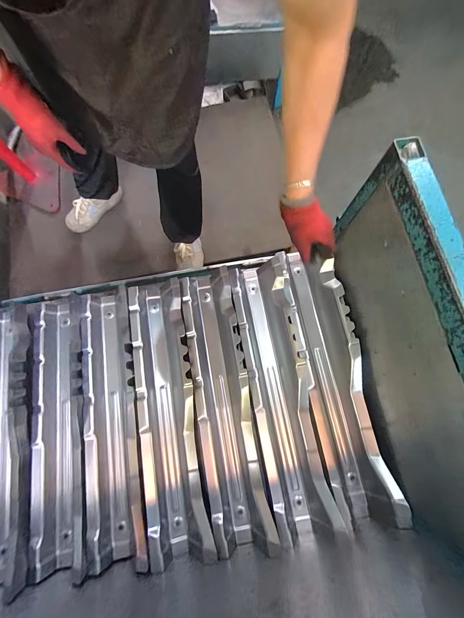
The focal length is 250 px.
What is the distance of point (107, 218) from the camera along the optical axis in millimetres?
1041

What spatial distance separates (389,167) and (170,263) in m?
0.786

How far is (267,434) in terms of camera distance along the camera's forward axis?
0.558 meters

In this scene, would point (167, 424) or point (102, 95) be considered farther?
point (167, 424)

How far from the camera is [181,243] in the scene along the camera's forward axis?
943mm

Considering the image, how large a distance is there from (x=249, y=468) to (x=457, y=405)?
39.1cm

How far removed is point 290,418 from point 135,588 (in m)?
0.433

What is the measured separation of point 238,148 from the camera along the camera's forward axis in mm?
1129

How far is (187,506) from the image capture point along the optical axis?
0.559 metres

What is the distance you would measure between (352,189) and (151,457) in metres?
2.520

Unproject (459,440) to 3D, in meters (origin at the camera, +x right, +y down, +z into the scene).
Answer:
(0.317, 0.183, 0.353)

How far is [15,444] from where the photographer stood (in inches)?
22.31

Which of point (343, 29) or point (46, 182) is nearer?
point (343, 29)

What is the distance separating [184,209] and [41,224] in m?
0.676

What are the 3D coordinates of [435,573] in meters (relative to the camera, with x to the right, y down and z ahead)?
(0.331, 0.431, 0.413)

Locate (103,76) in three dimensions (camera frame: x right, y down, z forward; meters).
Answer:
(-0.224, -0.405, 0.442)

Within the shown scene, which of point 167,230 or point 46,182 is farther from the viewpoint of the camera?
point 46,182

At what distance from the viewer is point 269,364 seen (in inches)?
24.40

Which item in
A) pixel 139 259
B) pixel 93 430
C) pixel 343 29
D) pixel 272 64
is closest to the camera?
pixel 343 29

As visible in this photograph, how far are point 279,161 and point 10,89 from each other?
99.4 centimetres

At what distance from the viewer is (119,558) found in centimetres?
53.4

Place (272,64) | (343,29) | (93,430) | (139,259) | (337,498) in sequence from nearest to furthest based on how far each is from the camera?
(343,29) → (337,498) → (93,430) → (139,259) → (272,64)

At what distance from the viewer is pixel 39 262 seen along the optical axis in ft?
3.313
